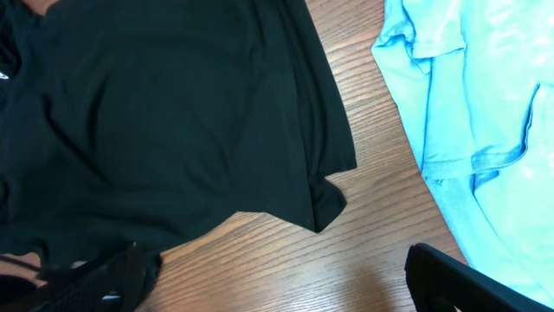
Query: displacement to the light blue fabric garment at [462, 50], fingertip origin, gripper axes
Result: Right by 192 mm / up by 50 mm / forward by 235 mm
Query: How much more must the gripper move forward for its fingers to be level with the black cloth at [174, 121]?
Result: Approximately 295 mm
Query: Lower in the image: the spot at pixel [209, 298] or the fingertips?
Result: The spot at pixel [209, 298]
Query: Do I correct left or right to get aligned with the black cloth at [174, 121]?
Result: Left
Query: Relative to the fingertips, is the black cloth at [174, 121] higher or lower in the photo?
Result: Higher
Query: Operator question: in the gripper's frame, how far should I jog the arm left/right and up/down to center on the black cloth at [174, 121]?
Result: Left by 139 mm / down by 47 mm
